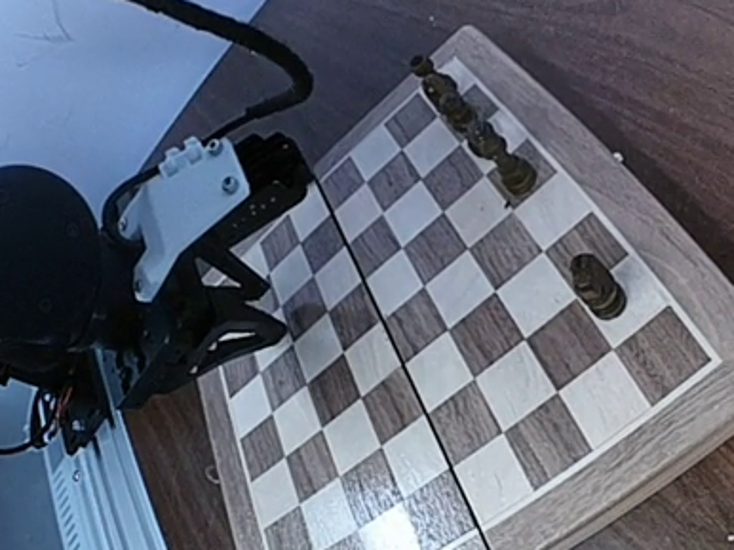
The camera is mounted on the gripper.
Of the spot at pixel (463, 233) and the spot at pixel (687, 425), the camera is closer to the spot at pixel (687, 425).
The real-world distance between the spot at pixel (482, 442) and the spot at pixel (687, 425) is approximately 0.091 m.
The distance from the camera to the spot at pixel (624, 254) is 0.266 m.
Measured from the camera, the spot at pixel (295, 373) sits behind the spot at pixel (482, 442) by 0.091 m.
